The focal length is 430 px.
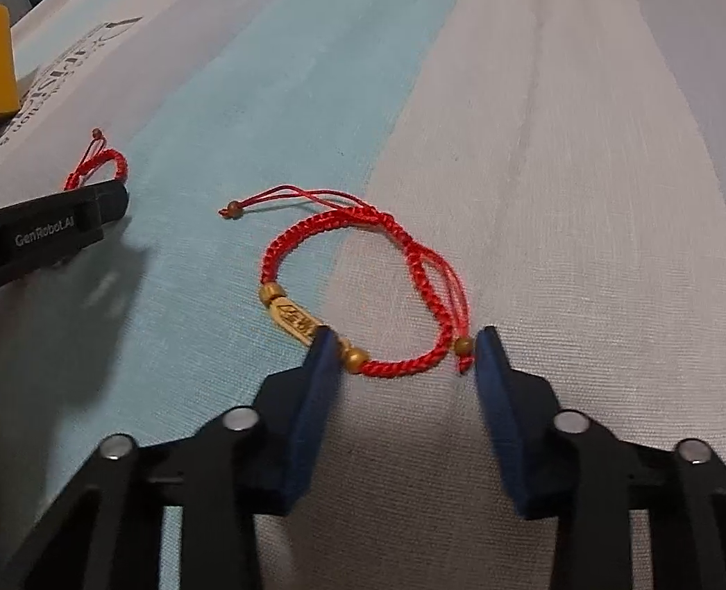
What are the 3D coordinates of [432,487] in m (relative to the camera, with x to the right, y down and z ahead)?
(0.017, 0.052, 0.105)

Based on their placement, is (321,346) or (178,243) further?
(178,243)

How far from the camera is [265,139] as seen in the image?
0.609ft

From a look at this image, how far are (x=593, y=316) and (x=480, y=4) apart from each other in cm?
23.3

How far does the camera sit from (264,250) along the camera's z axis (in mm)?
151

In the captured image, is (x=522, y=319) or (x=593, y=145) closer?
(x=522, y=319)

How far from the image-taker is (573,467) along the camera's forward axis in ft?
0.222

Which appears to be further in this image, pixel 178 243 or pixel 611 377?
pixel 178 243

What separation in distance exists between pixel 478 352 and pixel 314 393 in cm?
4.6

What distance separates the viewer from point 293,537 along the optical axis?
0.339 ft

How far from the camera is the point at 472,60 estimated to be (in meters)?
0.197

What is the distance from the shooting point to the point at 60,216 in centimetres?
11.8

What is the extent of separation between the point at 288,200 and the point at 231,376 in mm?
71

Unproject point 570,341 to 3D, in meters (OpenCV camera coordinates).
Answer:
(0.061, 0.016, 0.117)

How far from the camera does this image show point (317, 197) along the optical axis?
6.31 inches

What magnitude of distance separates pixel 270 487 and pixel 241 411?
0.019 m

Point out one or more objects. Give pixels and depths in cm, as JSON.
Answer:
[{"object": "small bead", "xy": [465, 343], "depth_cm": 12.1}]

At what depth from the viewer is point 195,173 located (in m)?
0.182
